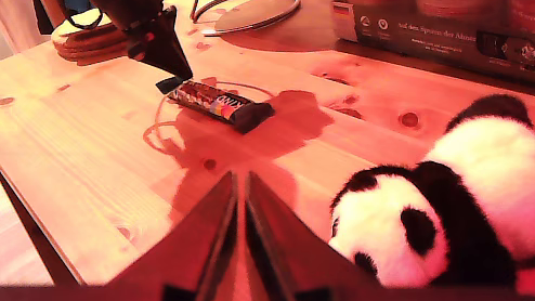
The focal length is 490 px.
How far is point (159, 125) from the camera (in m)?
0.557
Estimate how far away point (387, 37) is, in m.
0.592
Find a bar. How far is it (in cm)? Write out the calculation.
Position in the image: (219, 105)
Edges: (215, 118), (224, 90)
Apparent span = sqrt((224 - 215)^2 + (118 - 90)^2) = 29 px
True span ≈ 3.4 cm
Depth = focal length * true span / apparent span = 490 * 3.4 / 29 = 57.4 cm
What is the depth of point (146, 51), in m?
0.541
